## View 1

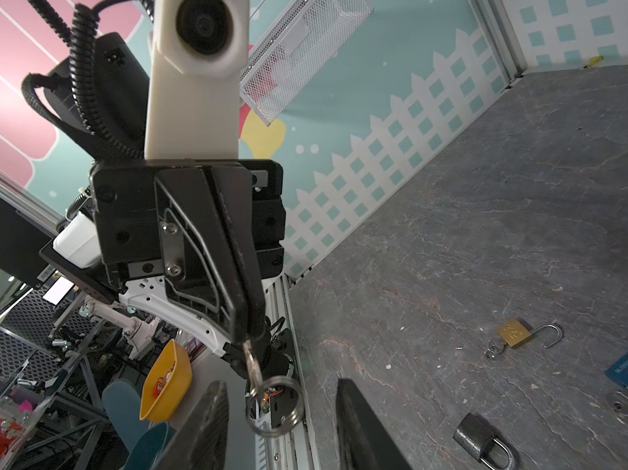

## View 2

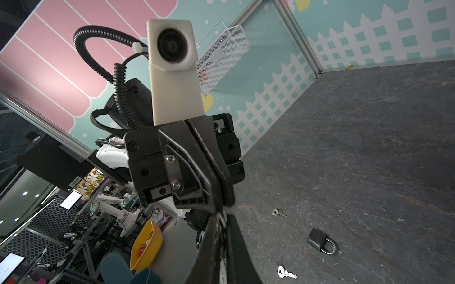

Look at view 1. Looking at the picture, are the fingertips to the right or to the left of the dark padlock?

Left

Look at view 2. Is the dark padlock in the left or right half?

Right

